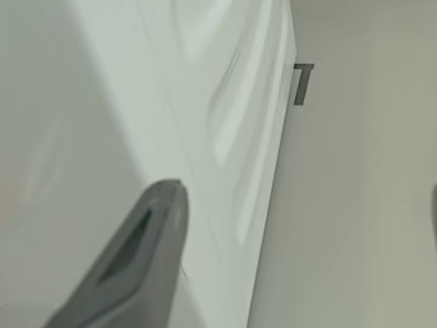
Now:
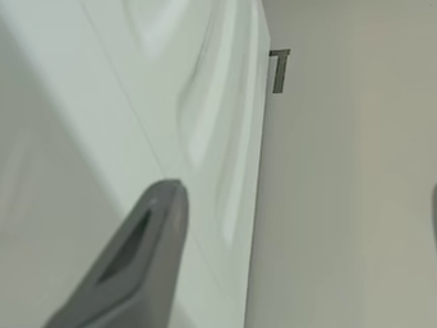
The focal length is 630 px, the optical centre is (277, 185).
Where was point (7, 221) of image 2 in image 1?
[43, 197]
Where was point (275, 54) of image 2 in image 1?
[299, 67]
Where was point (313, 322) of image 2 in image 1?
[315, 327]
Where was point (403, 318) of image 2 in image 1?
out of view
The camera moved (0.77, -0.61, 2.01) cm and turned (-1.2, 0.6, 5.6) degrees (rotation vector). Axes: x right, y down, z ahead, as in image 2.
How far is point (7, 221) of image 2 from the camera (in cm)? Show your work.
Same point in image 1: (43, 197)
Lens distortion: small
With the camera's turn undone = (43, 197) rotated by (1.2, -0.6, -5.6) degrees = (37, 207)
Parallax in x = 37 - 7 = 30 px
Pixels from centre = 37 - 277 = -240 px
Depth = (focal length * move right - pixels from centre * move ahead) / parallax = (630 * 0.77 - (-240) * 2.01) / 30 = (485.1 - (-482.4)) / 30 = 967.5 / 30 = 32.2 cm
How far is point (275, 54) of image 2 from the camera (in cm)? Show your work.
Same point in image 1: (299, 67)
Lens distortion: small
With the camera's turn undone = (299, 67) rotated by (1.2, -0.6, -5.6) degrees = (280, 52)
Parallax in x = 280 - 275 = 5 px, too small to triangulate
Depth ≈ 78.9 cm
